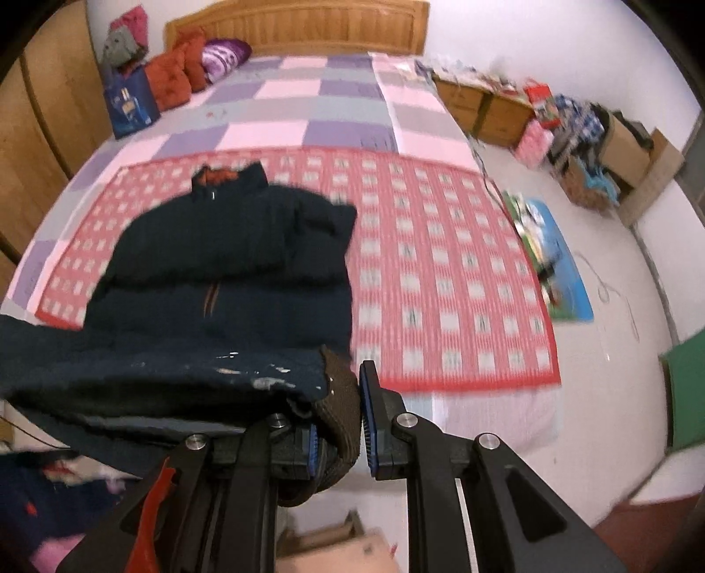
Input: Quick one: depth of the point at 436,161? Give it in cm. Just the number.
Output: 78.9
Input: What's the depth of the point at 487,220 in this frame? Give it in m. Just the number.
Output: 0.671
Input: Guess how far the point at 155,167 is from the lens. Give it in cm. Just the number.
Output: 72.7
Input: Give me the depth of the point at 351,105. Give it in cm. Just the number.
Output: 95.7
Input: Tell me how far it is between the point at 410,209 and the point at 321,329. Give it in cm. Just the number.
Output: 39.3
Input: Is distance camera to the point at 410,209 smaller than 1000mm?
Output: yes
